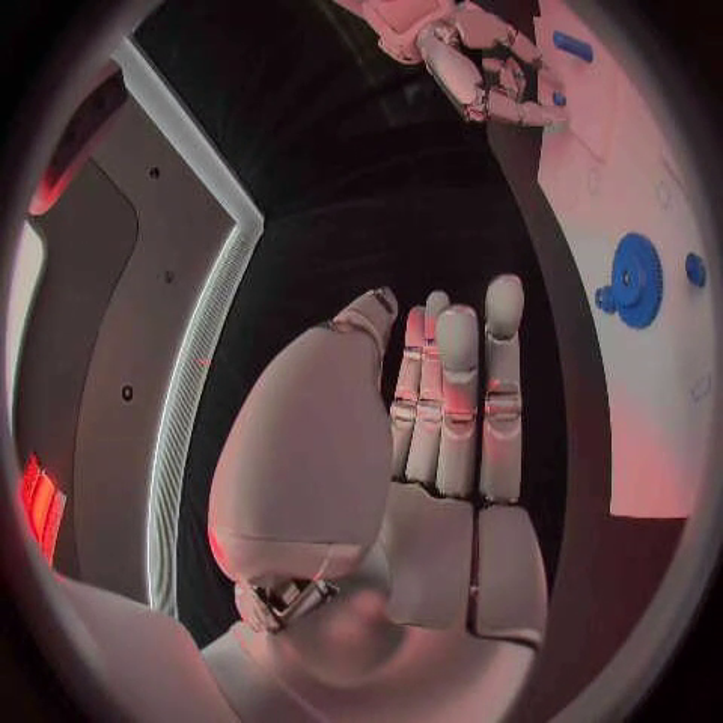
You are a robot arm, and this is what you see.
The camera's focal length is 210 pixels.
From where the camera stands, is the point at [291, 219] or the point at [411, 176] closer?
Answer: the point at [411, 176]
Does the point at [359, 238] or the point at [223, 332] sit farther from the camera?
Answer: the point at [223, 332]
how far between the point at [411, 176] and the point at [359, 238]
Answer: 15.4 inches
Which one's nearer, the point at [288, 264] or the point at [466, 208]?
Answer: the point at [466, 208]
For this image, determine the depth of the point at [326, 237].
Answer: 40.9 inches
What's the 3D distance the point at [223, 332] to the point at [288, 264]?
Answer: 26.5 inches
